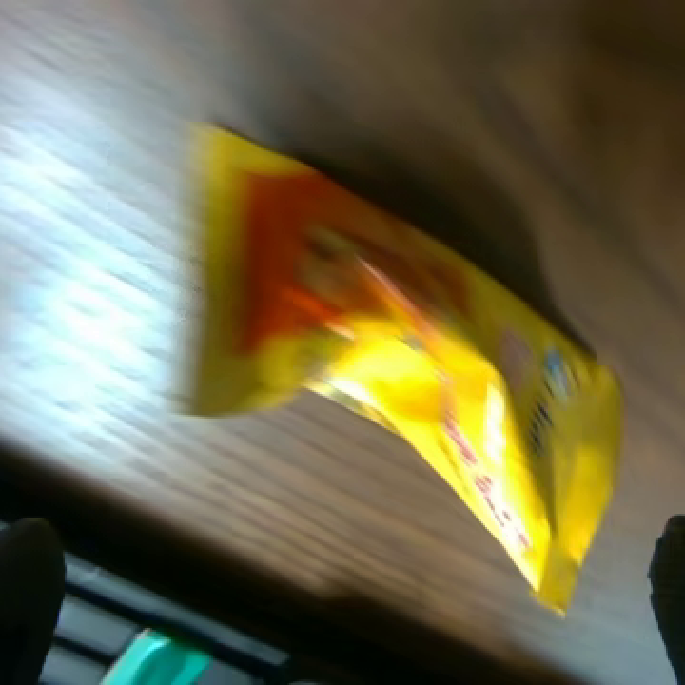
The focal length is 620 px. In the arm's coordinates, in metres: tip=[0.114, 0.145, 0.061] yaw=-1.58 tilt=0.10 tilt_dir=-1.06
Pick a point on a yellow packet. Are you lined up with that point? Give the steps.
Yellow packet: at (356, 314)
Spot straight below the gripper: (327, 390)
Offset right in the picture ≈ 0.005 m
Offset up in the picture ≈ 0.028 m
Picture right, in the arm's axes = (cos(yaw), sin(yaw)) = (cos(-1.58), sin(-1.58)) = (-0.009, -1.000)
Picture up, in the arm's axes = (-sin(yaw), cos(yaw)) = (1.000, -0.009)
Move = offset right * picture right + offset up * picture up = 0.005 * (-0.009, -1.000) + 0.028 * (1.000, -0.009) = (0.028, -0.005) m
Goal = tip + move = (0.114, 0.145) + (0.028, -0.005) = (0.142, 0.140) m
Length of the move = sqrt(0.028^2 + (-0.005)^2) = 0.028 m
Lined up (within 0.02 m)? 0.028 >= 0.02, so no
